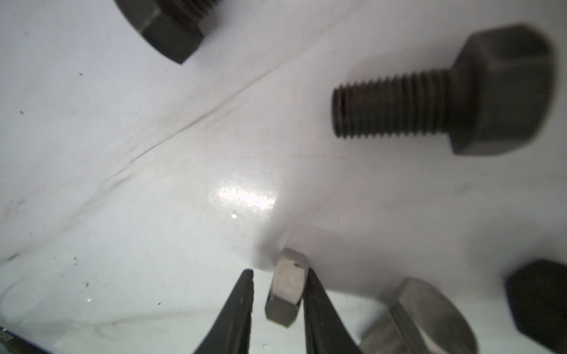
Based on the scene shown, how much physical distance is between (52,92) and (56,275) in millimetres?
161

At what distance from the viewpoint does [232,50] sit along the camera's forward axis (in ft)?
0.230

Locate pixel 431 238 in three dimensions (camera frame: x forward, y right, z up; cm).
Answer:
(7.4, 5.8, -2.4)

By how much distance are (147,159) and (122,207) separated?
0.040 metres

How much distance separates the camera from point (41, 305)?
0.206 m

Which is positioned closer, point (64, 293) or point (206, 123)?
point (206, 123)

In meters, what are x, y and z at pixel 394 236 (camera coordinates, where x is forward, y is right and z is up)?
(0.077, 0.046, -0.024)

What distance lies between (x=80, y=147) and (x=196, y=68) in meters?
0.087

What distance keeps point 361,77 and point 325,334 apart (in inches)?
2.94

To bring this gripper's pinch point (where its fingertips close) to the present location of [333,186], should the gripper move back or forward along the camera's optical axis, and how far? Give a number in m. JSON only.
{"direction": "back", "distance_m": 0.018}

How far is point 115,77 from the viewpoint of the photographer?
8.7 cm

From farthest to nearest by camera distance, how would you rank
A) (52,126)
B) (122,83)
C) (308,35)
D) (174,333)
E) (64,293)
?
(64,293)
(174,333)
(52,126)
(122,83)
(308,35)

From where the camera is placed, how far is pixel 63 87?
0.319 feet

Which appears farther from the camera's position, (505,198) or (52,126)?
(52,126)

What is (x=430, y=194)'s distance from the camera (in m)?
0.069

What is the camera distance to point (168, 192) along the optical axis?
0.333 ft

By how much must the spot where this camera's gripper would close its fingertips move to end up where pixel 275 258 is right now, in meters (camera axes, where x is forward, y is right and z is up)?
(0.002, -0.002, 0.010)

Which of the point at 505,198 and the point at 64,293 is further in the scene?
the point at 64,293

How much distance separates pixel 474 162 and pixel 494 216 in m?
0.020

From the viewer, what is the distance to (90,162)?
4.33 inches

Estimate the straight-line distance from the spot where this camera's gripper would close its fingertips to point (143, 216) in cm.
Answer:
8.3

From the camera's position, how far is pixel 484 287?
0.074 m

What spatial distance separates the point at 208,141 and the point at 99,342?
0.249m

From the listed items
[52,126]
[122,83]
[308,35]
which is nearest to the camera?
[308,35]

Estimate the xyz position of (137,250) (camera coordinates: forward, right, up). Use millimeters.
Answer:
(126, -88, -48)

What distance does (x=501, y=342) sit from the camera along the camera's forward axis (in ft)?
0.261

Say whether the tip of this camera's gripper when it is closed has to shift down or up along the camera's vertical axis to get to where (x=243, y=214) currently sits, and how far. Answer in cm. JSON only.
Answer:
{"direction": "up", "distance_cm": 3.1}
